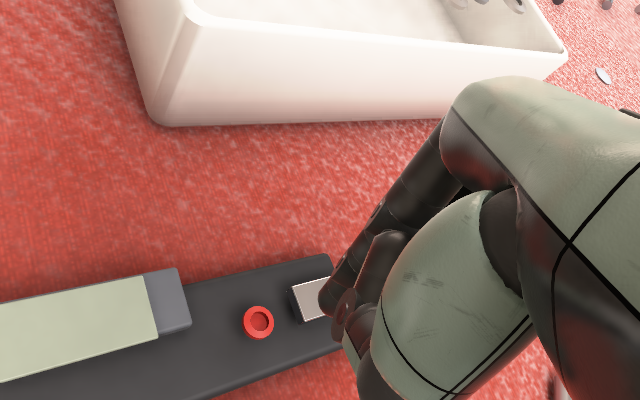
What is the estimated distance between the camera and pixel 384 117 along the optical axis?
1.303 feet

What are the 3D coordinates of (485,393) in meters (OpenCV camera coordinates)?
(0.110, 0.129, 0.322)

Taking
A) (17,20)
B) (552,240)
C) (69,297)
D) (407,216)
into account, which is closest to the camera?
(552,240)

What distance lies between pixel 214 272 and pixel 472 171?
193mm

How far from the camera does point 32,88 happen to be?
27.1 cm

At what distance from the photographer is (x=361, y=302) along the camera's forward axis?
141mm

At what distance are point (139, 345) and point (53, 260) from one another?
0.062m

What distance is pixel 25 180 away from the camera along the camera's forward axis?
0.807 ft

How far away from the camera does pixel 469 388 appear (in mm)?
97

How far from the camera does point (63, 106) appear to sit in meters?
0.275

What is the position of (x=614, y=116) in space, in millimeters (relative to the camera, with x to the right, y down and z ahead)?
(52, -15, 86)

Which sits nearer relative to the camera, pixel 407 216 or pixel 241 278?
pixel 407 216

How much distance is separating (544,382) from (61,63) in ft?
1.276

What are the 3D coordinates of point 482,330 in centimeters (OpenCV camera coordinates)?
(2.9, 2.4, 8.7)

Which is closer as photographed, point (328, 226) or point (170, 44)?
point (170, 44)

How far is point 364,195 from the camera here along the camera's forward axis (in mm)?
356

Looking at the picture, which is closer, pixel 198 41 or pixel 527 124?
pixel 527 124

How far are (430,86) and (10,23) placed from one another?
0.284m

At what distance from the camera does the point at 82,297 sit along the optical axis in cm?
20.6

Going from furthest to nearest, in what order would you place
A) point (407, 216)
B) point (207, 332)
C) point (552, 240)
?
point (207, 332), point (407, 216), point (552, 240)

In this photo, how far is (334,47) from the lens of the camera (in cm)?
28.6

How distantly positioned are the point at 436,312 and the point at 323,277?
0.195 m
